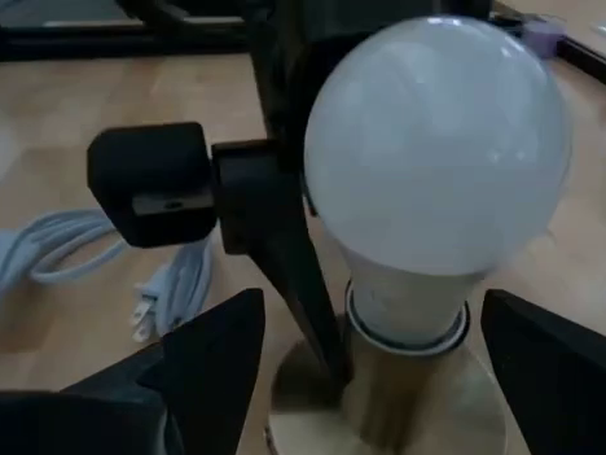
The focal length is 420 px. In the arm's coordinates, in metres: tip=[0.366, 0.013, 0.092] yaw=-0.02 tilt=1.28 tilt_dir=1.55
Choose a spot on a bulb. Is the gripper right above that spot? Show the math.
Bulb: at (440, 154)
Spot straight below the gripper: (372, 306)
Gap right in the picture ≈ 0.009 m
Gap up in the picture ≈ -0.004 m
Picture right, in the arm's axes = (cos(yaw), sin(yaw)) = (cos(-0.02), sin(-0.02)) = (1.000, -0.020)
Picture up, in the arm's axes = (-sin(yaw), cos(yaw)) = (0.020, 1.000)
Move = gap right × picture right + gap up × picture up = 0.009 × (1.000, -0.020) + (-0.004) × (0.020, 1.000) = (0.009, -0.004) m
Target = tip + move = (0.366, 0.013) + (0.009, -0.004) = (0.375, 0.009) m
Length of the move = √(0.009² + (-0.004)²) = 0.010 m
Lined up (within 0.02 m)? 0.010 < 0.02, so yes
